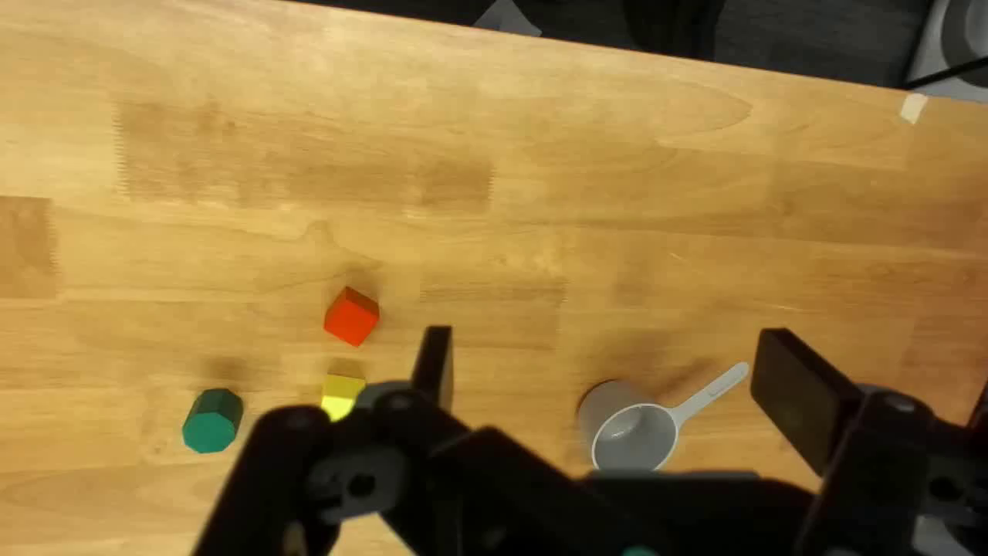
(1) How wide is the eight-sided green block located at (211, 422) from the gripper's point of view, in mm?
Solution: approximately 39mm
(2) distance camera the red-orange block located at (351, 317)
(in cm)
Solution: approximately 44.9cm
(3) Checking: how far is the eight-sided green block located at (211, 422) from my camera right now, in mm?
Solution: approximately 443mm
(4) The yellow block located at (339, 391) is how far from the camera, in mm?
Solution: approximately 476mm
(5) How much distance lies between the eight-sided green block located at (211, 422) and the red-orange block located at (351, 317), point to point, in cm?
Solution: approximately 13.5cm
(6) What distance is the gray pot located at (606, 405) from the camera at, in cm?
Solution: approximately 53.1cm
